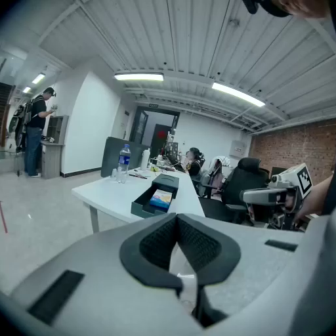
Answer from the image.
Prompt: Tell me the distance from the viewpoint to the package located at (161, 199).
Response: 0.44 m

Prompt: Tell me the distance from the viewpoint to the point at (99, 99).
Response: 1.97 m

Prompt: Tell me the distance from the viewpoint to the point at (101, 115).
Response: 2.27 m

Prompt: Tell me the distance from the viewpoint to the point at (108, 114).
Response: 2.50 m

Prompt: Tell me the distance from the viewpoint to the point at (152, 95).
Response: 3.02 m

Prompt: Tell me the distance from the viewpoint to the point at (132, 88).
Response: 2.59 m

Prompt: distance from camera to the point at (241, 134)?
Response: 3.41 m

